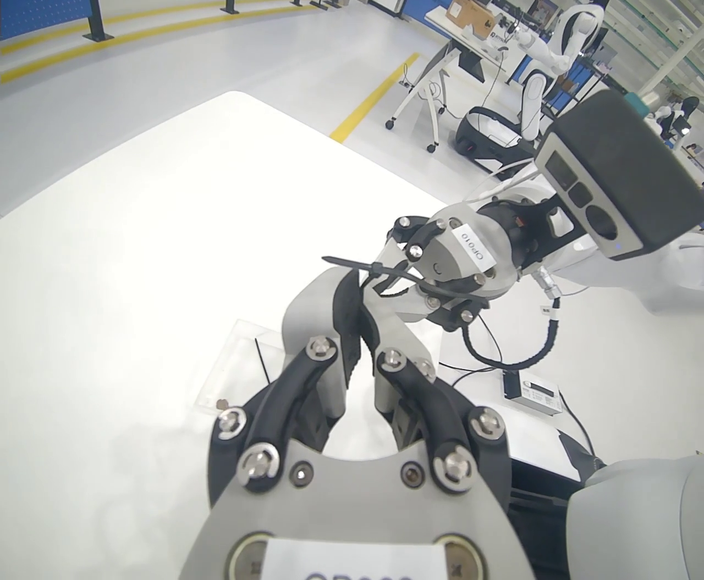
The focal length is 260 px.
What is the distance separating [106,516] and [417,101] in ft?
11.351

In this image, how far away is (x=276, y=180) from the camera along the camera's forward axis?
47.8 centimetres

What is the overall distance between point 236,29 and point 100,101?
174.8 cm

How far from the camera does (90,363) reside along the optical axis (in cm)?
24.6

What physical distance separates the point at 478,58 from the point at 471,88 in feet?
7.543

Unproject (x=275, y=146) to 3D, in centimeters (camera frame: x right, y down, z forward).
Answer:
(-17.0, -29.4, 52.8)

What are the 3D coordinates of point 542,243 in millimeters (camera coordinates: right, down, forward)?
(131, -33, 185)

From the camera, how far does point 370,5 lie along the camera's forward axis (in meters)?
4.340

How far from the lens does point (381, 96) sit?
8.353ft

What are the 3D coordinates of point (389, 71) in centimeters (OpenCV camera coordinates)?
(35.4, -258.7, 299.8)

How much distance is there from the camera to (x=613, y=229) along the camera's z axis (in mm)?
102

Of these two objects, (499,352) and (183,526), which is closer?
(183,526)

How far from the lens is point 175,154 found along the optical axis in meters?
0.420

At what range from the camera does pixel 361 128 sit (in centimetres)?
208.2

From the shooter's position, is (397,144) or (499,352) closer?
(499,352)

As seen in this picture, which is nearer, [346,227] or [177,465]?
[177,465]

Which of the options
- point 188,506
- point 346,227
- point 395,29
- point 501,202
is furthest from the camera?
point 395,29

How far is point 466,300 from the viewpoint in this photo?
0.163m

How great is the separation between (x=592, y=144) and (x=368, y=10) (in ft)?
20.533

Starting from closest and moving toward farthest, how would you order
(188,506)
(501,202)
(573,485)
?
(501,202) < (188,506) < (573,485)

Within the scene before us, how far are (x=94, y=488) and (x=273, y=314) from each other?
0.750 feet

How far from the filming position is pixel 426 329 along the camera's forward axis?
0.424 metres

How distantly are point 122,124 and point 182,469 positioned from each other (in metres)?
1.772
